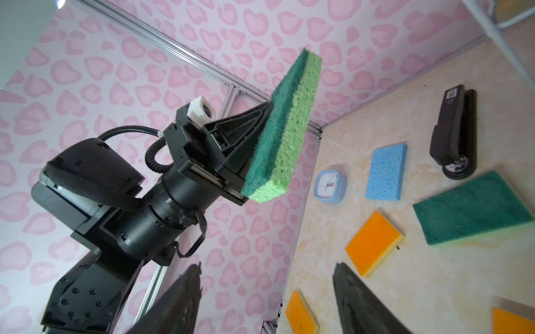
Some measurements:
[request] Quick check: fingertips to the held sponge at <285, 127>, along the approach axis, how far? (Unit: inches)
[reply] Approx. 3in.
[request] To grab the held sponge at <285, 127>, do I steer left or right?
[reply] Right, judging by the image.
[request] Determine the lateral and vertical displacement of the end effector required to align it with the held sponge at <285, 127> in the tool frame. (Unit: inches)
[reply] Go 1in to the right and 2in up.
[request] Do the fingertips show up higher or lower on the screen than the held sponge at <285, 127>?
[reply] The fingertips are lower in the picture.
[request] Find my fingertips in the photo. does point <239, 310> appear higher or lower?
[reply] Point <239, 310> is lower in the photo.
